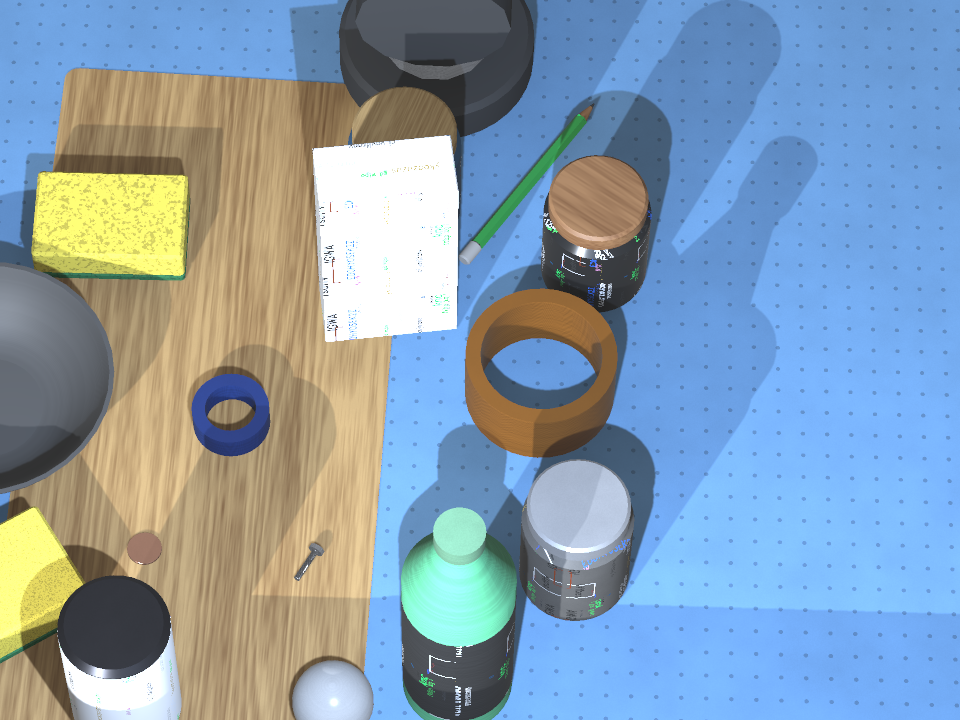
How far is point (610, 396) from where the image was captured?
2501 millimetres

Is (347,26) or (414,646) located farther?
(347,26)

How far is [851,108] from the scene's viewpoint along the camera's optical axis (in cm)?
263.7

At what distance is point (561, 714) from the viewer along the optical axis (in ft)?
7.97

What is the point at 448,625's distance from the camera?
7.529ft

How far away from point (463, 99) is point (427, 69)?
0.03 metres

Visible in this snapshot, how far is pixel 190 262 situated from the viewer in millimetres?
2576

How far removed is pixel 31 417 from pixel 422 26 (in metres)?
0.35

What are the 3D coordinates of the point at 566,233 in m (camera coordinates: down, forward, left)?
(-0.079, 2.487, -0.054)

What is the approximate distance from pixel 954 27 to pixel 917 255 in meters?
0.18

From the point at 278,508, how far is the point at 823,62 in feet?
1.59

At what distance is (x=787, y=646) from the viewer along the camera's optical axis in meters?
2.45

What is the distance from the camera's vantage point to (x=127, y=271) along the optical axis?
2.56 metres

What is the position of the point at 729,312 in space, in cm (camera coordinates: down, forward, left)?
(-3.0, 256.3, -16.0)

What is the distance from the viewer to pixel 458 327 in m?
2.56

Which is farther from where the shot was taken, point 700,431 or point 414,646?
point 700,431
